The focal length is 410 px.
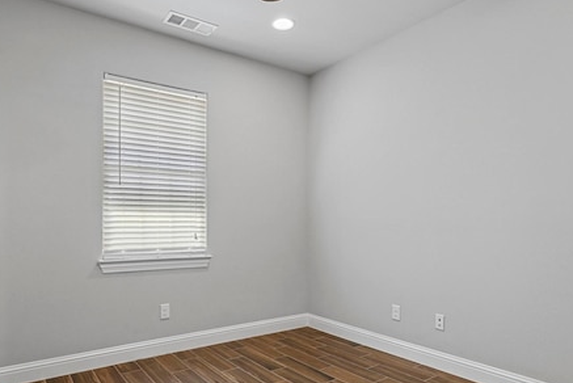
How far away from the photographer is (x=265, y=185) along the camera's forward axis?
4.05 m

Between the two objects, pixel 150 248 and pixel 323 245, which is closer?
pixel 150 248

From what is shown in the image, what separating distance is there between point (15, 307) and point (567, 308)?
11.5ft

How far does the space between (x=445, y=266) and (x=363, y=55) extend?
202cm

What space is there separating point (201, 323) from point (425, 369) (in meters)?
1.88

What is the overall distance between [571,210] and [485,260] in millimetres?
611

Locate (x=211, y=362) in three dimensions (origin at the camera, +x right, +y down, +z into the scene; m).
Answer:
(-0.59, 1.35, 3.10)

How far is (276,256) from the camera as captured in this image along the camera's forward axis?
4076mm

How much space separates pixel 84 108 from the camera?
3039mm

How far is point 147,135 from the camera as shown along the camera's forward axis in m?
3.35

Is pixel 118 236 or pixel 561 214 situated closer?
pixel 561 214

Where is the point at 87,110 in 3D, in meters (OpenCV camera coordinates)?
(-1.50, -0.60, 3.05)

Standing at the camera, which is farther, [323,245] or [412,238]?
[323,245]

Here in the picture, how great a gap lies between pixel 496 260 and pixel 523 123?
90 centimetres

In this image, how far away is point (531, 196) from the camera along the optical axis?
8.53ft

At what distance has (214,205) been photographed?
146 inches

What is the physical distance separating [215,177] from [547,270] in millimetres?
2626

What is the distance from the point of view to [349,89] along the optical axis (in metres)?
3.94

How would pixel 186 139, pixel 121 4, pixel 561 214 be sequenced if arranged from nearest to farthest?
1. pixel 561 214
2. pixel 121 4
3. pixel 186 139

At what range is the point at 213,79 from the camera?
3.74 meters

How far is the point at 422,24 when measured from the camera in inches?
131

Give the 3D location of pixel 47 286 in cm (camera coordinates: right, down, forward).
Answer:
(-170, 68, 280)

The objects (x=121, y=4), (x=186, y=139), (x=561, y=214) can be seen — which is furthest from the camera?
(x=186, y=139)
